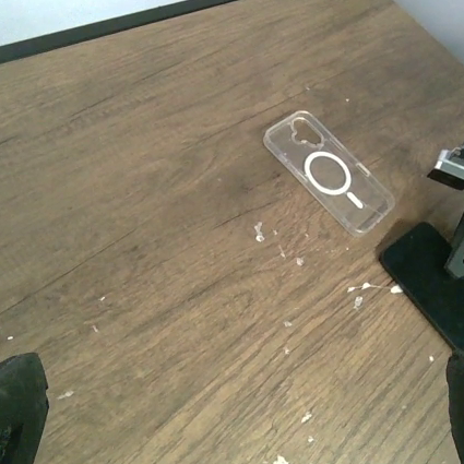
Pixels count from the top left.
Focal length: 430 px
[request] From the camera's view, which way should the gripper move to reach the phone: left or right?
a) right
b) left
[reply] a
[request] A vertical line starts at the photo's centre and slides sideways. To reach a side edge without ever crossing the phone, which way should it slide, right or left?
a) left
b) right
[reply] a
